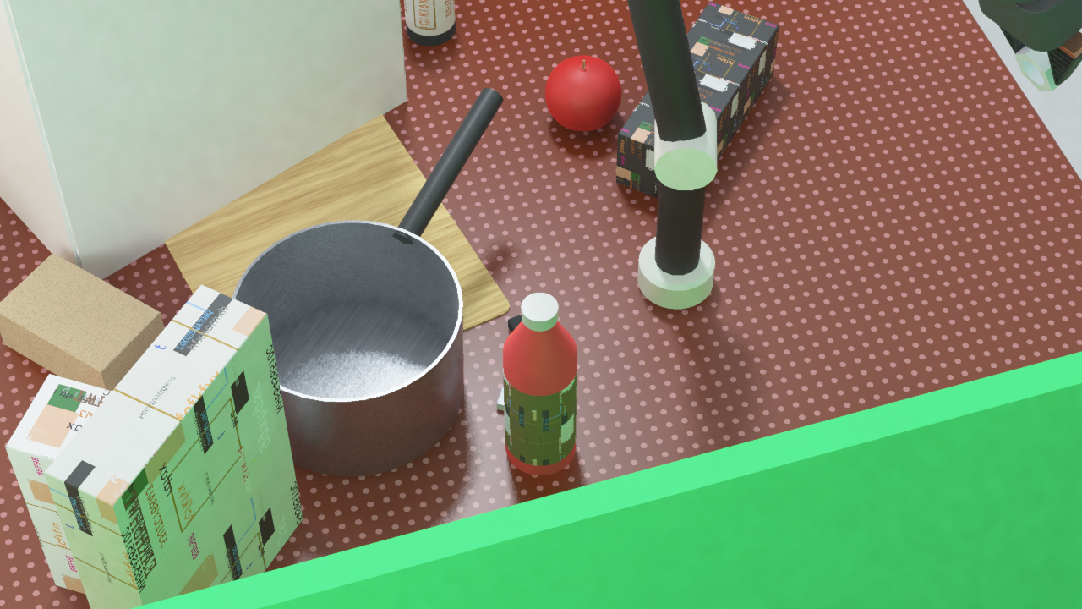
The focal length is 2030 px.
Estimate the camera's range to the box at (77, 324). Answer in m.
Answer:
1.81 metres
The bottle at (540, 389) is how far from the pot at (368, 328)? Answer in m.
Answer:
0.25 metres
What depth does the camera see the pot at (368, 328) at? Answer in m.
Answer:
1.87 metres
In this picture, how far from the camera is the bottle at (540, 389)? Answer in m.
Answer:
1.67 metres
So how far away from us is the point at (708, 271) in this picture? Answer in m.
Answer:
1.87 metres
